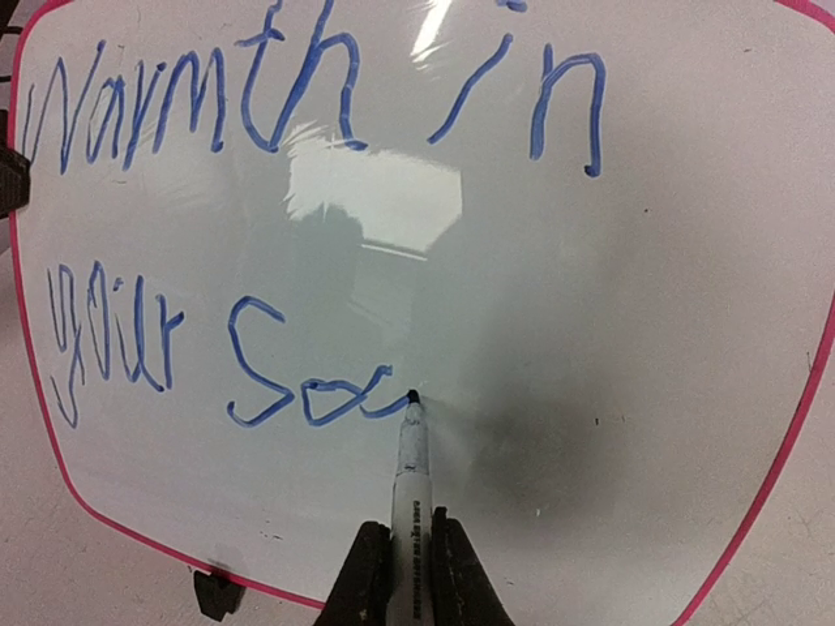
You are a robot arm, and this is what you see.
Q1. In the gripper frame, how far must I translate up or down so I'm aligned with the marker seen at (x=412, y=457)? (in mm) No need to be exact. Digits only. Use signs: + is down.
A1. -3

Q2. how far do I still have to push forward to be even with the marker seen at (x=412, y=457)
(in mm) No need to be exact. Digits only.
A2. 24

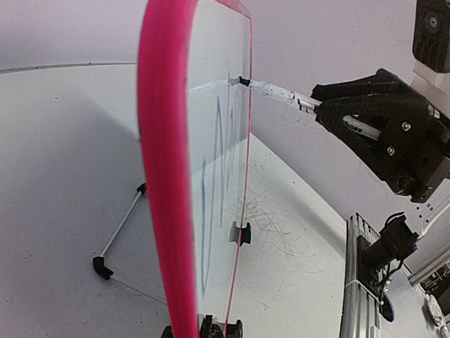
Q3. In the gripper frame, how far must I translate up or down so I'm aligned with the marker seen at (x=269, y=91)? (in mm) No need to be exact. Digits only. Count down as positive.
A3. -70

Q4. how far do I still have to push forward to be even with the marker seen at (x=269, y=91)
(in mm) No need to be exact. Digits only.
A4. 103

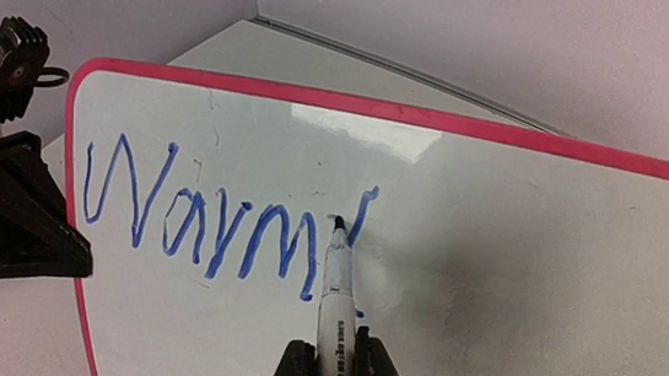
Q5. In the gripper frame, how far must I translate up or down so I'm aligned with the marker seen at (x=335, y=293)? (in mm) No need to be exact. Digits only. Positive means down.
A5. -4

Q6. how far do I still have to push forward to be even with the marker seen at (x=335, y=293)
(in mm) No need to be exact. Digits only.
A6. 18

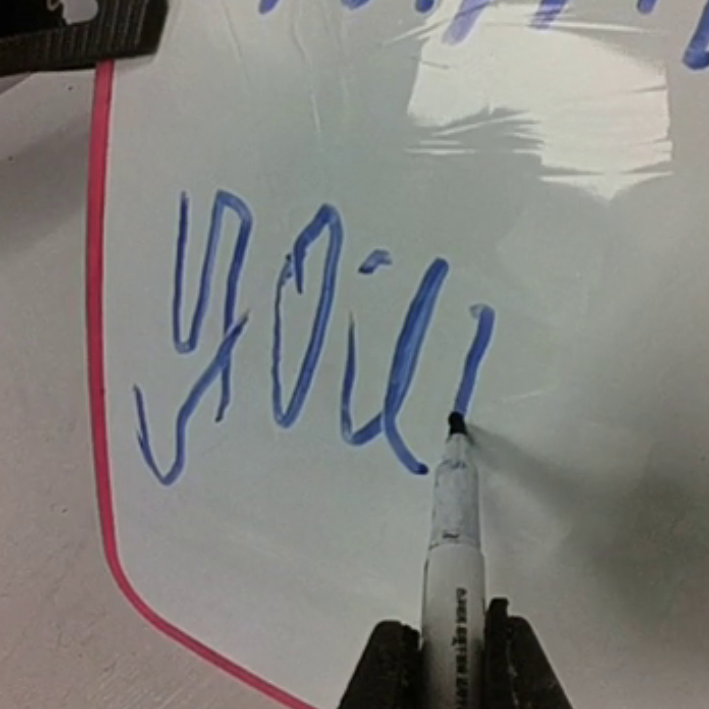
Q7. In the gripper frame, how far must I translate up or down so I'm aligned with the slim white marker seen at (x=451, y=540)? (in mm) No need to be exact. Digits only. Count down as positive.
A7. -4

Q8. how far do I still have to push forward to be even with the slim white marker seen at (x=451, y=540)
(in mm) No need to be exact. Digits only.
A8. 19

